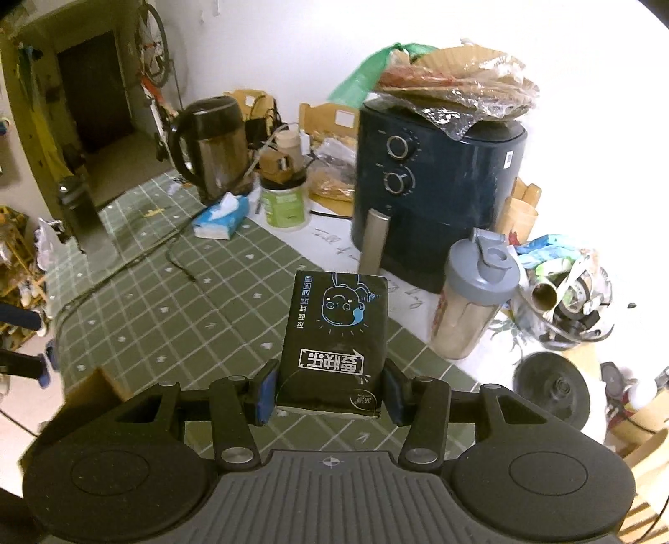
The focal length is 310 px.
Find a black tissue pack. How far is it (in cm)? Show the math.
Location: (333, 355)
Endpoints: (327, 412), (341, 272)
Size in the image = √((341 − 327)² + (412 − 272)²) = 141 px
Real size ≈ 6.6 cm
Depth = focal length × real size / size in the image = 310 × 6.6 / 141 = 14.5 cm
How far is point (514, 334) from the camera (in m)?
0.440
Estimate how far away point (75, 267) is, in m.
0.582
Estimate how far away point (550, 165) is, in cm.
48.9
